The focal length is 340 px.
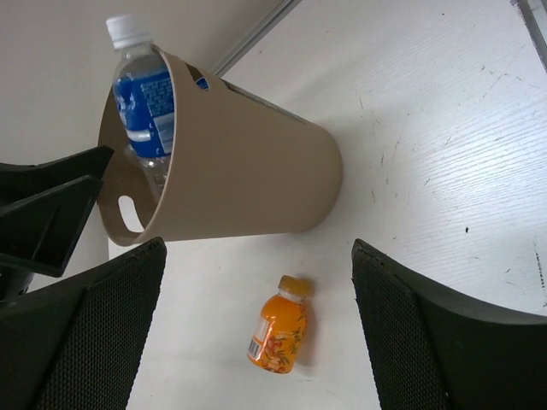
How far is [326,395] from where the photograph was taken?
0.43m

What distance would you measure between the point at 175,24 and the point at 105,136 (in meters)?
0.30

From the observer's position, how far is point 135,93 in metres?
0.28

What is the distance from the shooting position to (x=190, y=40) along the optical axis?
1.980 feet

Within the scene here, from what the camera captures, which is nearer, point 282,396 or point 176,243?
point 282,396

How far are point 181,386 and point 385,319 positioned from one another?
0.71 metres

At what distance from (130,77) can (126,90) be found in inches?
0.43

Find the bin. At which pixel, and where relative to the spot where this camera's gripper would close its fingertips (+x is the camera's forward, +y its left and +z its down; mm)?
(248, 171), offset (160, 17, -52)

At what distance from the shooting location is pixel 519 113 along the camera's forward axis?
11.94 inches

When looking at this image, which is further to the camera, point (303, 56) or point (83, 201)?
point (303, 56)

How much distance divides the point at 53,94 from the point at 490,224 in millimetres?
800

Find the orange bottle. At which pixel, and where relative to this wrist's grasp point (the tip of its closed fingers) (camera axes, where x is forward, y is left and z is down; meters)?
(280,329), offset (0.273, -0.015, 0.134)

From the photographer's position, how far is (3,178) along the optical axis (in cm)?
33.0

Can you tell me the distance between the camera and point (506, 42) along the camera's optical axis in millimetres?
314

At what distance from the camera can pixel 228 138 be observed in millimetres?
285

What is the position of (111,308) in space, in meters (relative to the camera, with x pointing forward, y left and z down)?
(0.100, 0.049, 0.030)

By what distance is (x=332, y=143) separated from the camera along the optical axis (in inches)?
17.11

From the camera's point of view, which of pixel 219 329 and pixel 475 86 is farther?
pixel 219 329

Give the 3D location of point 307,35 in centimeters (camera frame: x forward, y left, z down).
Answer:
(49.7, -5.0, -26.1)
